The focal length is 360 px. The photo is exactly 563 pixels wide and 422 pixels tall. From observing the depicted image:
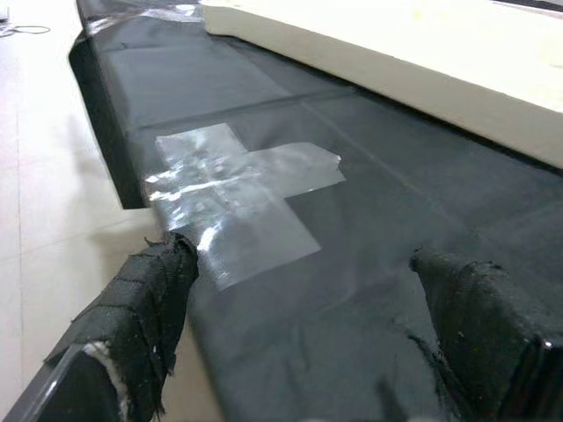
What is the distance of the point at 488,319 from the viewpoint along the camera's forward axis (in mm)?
71

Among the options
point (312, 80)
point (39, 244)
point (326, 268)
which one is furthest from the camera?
point (39, 244)

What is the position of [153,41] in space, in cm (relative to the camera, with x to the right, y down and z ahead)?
(-16.1, -21.1, 43.7)

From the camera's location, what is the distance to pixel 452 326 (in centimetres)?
8.4

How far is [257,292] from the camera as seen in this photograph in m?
0.160

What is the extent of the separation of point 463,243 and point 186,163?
175 mm

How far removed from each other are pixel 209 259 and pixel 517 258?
0.152 m

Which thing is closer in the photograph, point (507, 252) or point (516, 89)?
point (507, 252)

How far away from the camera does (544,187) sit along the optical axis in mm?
216

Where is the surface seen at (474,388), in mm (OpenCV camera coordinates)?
(40, 37, 74)

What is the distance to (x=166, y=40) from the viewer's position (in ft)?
1.444

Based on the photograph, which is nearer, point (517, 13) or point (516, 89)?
point (516, 89)

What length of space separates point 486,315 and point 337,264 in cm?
10.1

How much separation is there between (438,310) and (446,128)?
21.8 cm

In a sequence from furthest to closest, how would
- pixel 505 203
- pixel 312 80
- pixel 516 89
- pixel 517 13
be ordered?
pixel 517 13, pixel 312 80, pixel 516 89, pixel 505 203

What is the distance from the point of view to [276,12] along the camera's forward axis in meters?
0.411

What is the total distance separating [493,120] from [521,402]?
241 millimetres

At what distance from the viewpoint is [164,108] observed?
0.303m

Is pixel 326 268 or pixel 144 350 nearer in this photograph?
pixel 144 350

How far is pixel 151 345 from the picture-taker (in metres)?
0.072

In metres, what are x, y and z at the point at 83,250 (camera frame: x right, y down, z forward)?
(-0.579, 0.111, 1.020)

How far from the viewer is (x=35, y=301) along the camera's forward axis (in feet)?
2.933

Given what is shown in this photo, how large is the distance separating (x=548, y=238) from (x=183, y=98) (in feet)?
0.954
